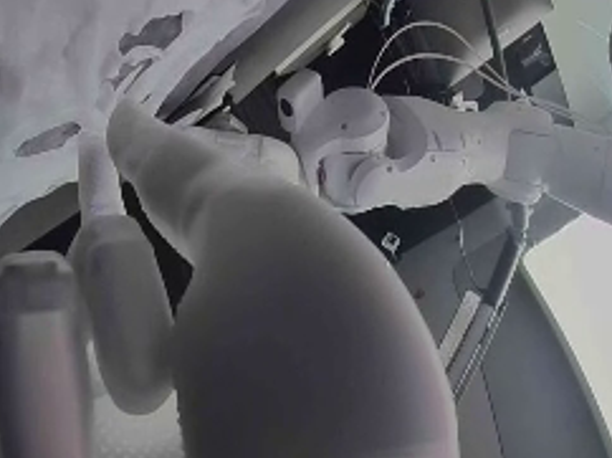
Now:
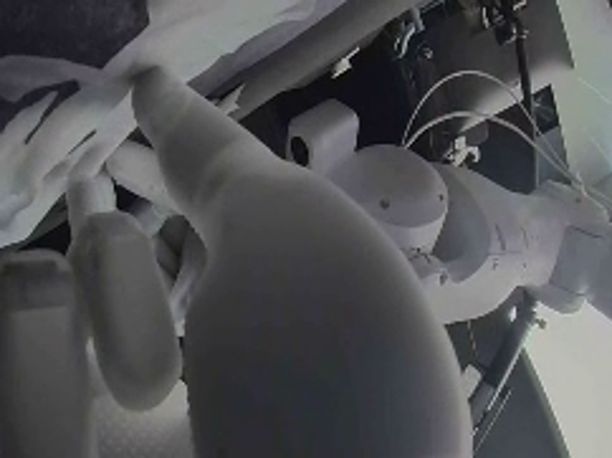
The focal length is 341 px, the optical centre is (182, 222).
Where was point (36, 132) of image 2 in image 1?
[125, 89]
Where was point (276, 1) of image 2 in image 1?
[239, 9]
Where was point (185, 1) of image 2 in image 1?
[192, 20]
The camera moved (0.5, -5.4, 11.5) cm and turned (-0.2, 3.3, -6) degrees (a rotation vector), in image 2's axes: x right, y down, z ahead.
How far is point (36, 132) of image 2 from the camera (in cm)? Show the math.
Same point in image 1: (125, 89)
Lens distortion: too large to triangulate
Depth ≈ 10.6 cm
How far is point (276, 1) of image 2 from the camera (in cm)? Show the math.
Same point in image 1: (239, 9)
Lens distortion: too large to triangulate
Depth ≈ 12.3 cm
